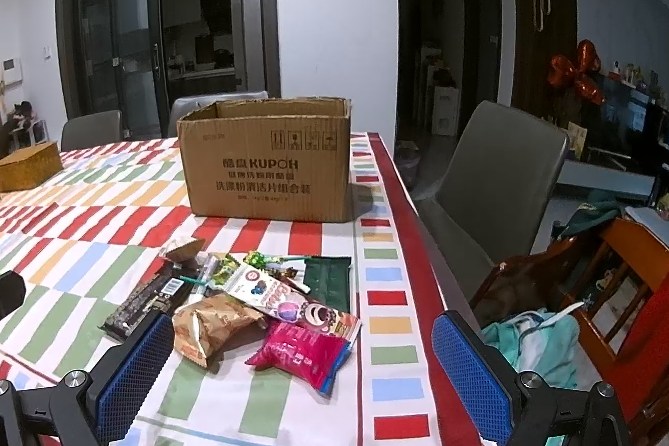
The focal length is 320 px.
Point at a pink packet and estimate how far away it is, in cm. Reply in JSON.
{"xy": [304, 353], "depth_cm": 22.3}
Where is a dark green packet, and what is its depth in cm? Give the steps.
Position in the image: (327, 277)
Edge pixels: (303, 283), (350, 284)
Apparent span = sqrt((350 - 303)^2 + (284 - 283)^2) = 47 px
Real span ≈ 4.8 cm
Depth = focal length * real span / apparent span = 320 * 4.8 / 47 = 32.7 cm
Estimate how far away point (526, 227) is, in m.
0.566
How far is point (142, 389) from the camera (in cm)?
7.6
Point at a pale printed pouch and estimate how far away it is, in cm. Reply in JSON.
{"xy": [293, 298], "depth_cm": 27.8}
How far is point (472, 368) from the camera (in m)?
0.074
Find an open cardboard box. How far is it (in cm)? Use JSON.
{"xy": [268, 178], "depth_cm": 41.0}
